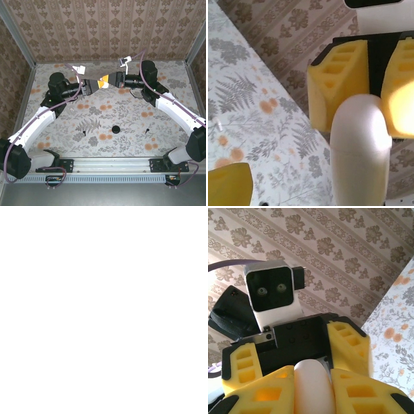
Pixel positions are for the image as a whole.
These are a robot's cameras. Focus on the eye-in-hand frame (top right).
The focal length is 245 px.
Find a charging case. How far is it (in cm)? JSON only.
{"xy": [360, 158], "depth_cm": 8.4}
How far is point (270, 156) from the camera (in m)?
0.55
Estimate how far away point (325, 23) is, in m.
0.75
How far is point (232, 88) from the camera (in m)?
0.58
